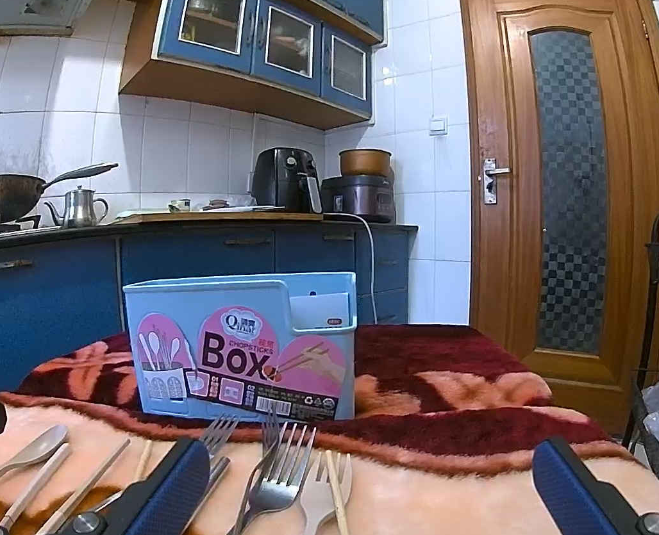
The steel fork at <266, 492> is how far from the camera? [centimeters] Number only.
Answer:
18.2
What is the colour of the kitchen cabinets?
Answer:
Blue
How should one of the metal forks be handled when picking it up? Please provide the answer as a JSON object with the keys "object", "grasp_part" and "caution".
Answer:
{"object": "metal fork", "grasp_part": "handle", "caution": "Keep clear of the pointed tines and avoid disturbing the utensils lying close by."}
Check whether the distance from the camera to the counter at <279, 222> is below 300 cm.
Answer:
yes
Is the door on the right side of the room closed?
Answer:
Yes, the door on the right side of the room is closed.
